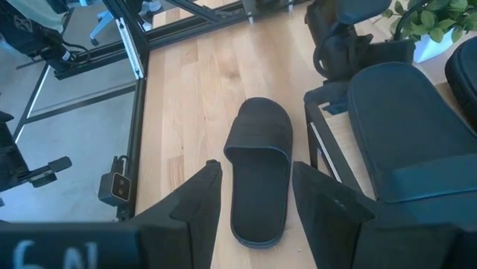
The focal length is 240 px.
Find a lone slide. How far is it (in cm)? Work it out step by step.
Pixel: (259, 168)
Edge pixels: (251, 246), (261, 98)
Size in pixels = √((261 - 251)² + (246 - 98)²) = 148 px
Actual size ≈ 25.2 cm
Distance = focal length × actual size / size in pixels = 240 × 25.2 / 148 = 40.9 cm
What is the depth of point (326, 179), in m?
0.09
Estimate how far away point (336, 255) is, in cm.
7.0
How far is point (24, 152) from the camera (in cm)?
179.6
